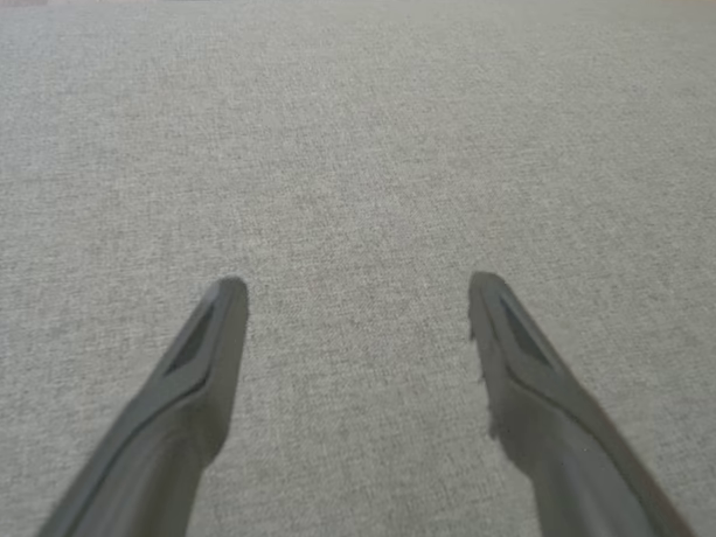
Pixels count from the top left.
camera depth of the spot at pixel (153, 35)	29.4 cm
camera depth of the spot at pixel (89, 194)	19.6 cm
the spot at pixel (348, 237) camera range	19.2 cm
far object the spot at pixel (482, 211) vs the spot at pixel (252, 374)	the spot at pixel (482, 211)
